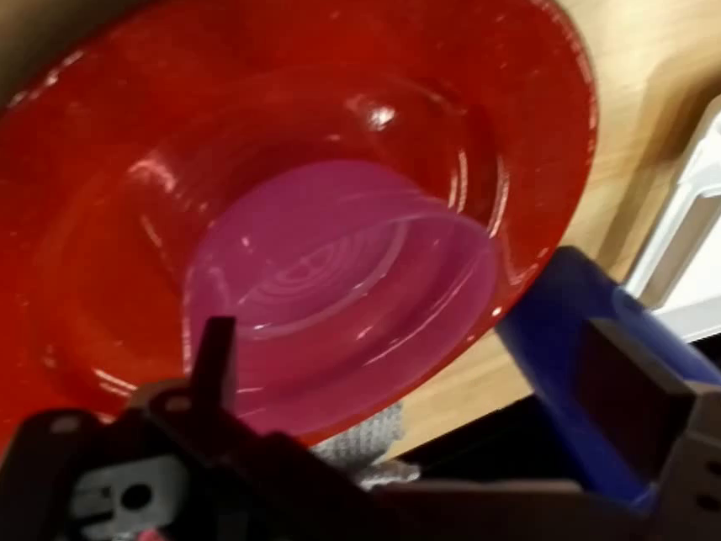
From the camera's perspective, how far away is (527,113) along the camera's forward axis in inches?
8.88

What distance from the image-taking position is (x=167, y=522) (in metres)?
0.110

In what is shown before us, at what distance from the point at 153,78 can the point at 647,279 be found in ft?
1.033

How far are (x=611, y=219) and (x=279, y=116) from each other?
22.6 cm

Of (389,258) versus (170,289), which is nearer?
(170,289)

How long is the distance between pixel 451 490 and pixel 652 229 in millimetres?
286

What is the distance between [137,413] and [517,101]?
167mm

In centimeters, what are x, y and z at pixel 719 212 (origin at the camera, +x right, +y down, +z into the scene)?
(18.8, -3.1, 34.9)

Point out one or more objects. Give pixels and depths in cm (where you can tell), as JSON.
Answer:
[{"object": "blue cup", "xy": [545, 306], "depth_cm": 33.0}, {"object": "translucent pink bowl", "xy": [335, 257]}, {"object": "red plate", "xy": [49, 247], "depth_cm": 17.6}]

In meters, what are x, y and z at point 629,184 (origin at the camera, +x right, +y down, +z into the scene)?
(0.137, -0.044, 0.334)

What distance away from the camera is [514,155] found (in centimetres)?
24.2

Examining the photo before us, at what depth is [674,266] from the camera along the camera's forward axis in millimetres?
388

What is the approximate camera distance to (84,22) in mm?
151

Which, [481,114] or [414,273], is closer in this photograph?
[481,114]

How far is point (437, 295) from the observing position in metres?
0.262

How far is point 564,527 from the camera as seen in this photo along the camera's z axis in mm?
90

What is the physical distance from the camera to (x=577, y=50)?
205 mm
